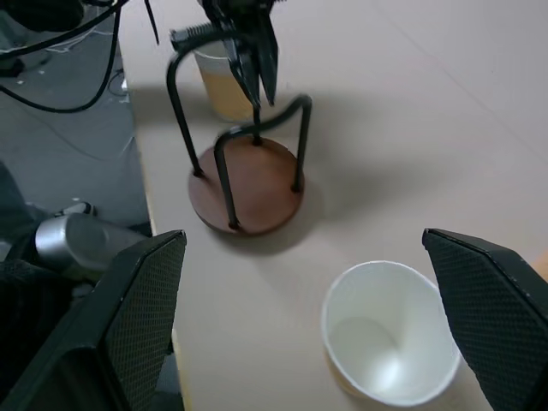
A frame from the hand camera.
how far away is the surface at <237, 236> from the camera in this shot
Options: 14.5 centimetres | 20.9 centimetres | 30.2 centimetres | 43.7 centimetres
30.2 centimetres

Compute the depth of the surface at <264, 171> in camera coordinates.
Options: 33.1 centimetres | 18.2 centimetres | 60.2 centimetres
33.1 centimetres

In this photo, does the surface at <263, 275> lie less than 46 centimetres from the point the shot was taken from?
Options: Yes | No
Yes

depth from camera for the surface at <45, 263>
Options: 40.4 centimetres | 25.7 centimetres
40.4 centimetres

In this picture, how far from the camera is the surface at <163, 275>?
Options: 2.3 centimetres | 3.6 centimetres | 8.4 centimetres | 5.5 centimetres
8.4 centimetres

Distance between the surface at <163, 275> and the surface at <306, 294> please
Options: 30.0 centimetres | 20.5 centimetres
20.5 centimetres

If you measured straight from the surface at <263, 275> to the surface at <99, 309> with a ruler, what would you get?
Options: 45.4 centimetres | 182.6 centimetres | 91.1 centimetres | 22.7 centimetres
22.7 centimetres

